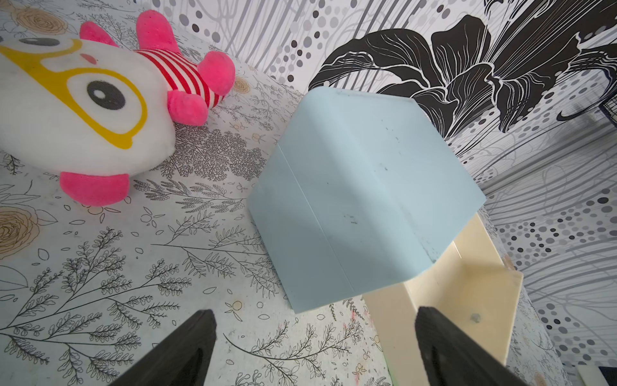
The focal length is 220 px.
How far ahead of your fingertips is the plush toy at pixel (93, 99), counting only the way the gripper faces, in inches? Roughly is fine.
Approx. 4 in.
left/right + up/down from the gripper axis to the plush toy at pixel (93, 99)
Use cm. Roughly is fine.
Left by 16 cm; up by 7 cm.
